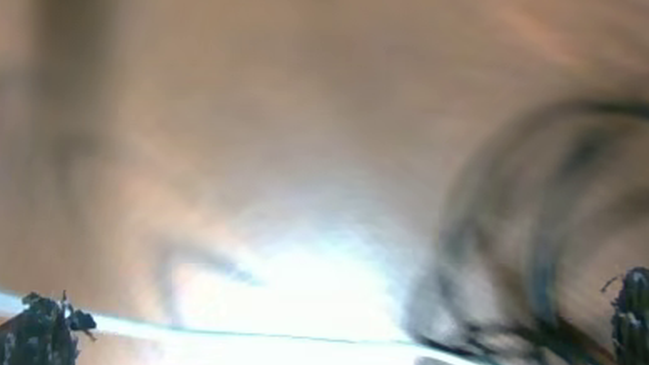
larger camera distance pixel x=95, y=74 or pixel x=447, y=27: Pixel x=95, y=74
pixel x=145, y=190 camera range: 349 mm
straight-line distance pixel x=224, y=274 to pixel x=95, y=74: 170 mm
measured distance pixel x=447, y=27 to pixel x=145, y=190: 211 mm
